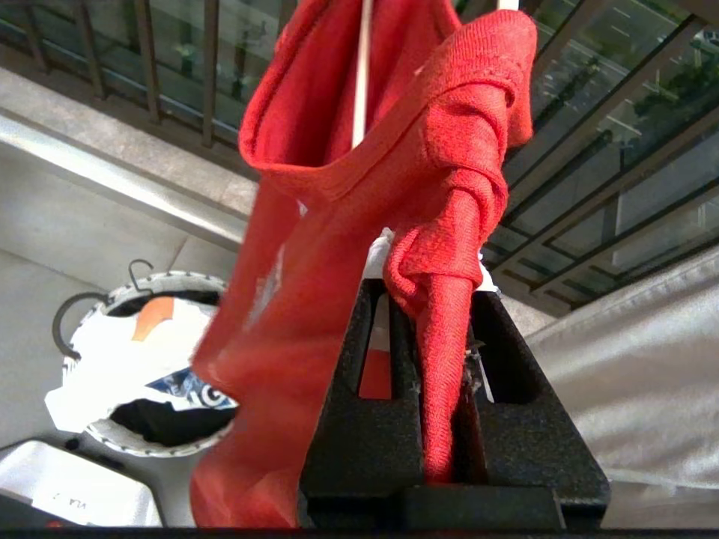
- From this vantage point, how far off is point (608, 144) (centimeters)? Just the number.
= 85.1
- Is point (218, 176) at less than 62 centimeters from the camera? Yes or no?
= No.
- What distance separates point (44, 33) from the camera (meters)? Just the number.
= 1.130
